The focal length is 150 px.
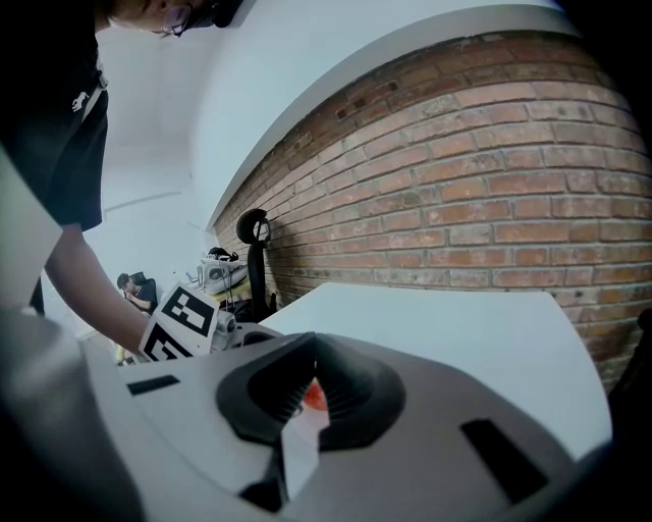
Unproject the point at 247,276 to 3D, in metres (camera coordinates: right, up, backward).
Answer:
(-0.600, -0.127, -1.108)

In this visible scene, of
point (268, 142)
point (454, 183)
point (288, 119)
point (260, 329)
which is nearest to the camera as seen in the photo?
point (260, 329)

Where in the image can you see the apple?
(315, 396)

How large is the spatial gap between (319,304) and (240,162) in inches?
29.98

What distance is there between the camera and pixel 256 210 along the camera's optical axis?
0.631m

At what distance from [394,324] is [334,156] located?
21.55 inches

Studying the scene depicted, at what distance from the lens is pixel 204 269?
2.739 ft

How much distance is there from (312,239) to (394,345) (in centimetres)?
52.1

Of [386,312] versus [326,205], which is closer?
[386,312]

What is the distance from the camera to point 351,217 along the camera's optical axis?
51.5 centimetres

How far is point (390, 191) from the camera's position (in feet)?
1.329

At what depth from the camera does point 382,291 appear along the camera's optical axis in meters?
0.491

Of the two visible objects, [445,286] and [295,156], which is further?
[295,156]

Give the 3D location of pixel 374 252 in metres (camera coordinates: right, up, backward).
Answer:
(0.164, 0.026, -0.503)

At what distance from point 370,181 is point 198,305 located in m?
0.500

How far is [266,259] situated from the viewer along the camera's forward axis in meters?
1.023

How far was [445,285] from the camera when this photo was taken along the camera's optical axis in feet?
1.232

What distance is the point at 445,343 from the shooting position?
0.742ft
